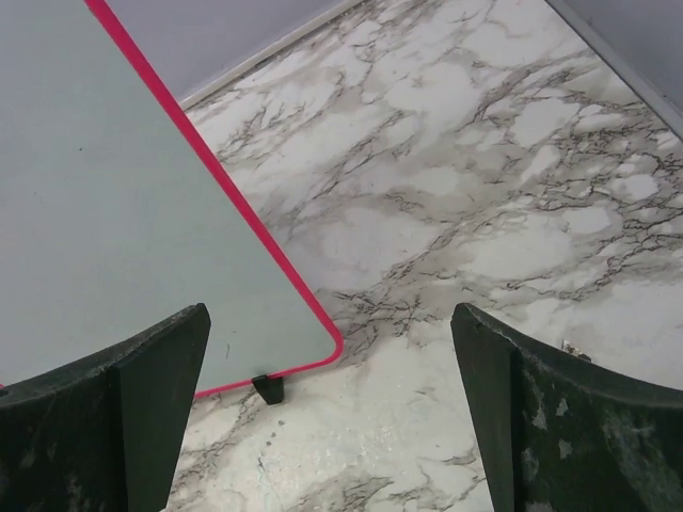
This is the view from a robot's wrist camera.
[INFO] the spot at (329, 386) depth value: 342 millimetres
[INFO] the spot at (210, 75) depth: 572 millimetres
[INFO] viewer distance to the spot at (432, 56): 435 millimetres
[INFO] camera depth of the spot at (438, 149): 388 millimetres
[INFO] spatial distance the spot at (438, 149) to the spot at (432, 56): 120 millimetres
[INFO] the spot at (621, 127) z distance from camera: 333 millimetres
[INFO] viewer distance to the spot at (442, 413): 302 millimetres
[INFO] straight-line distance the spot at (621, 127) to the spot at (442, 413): 267 millimetres
